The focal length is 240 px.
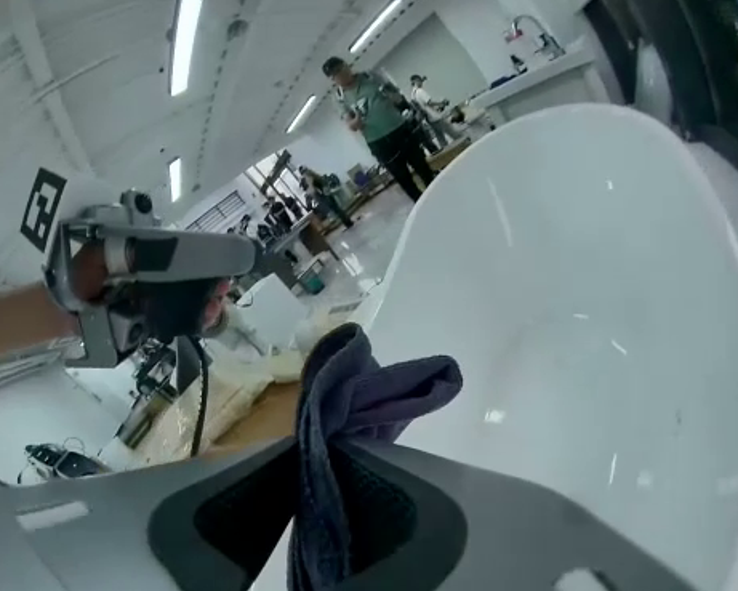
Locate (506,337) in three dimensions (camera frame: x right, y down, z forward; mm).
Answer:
(466, 130, 786)

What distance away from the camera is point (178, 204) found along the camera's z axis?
3.601m

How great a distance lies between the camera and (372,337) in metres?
0.521

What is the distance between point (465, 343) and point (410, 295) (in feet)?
0.809

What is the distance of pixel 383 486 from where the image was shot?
0.214 feet

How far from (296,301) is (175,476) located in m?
2.625

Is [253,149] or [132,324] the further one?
[253,149]

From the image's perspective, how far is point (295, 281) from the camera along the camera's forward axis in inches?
129.40

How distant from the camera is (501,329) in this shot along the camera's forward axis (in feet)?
2.611

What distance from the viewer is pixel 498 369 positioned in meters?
0.741

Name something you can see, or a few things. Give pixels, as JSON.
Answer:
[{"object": "dark cloth", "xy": [372, 385]}]

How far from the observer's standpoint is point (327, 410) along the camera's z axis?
0.316 feet

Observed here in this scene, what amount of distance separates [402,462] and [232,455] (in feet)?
0.198

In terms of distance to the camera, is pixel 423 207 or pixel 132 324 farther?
pixel 423 207

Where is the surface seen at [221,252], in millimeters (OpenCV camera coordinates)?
(-93, -30, 136)

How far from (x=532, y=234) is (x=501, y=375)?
44.5cm

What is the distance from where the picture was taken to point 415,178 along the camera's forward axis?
2365 millimetres

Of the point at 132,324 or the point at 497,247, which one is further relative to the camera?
the point at 497,247
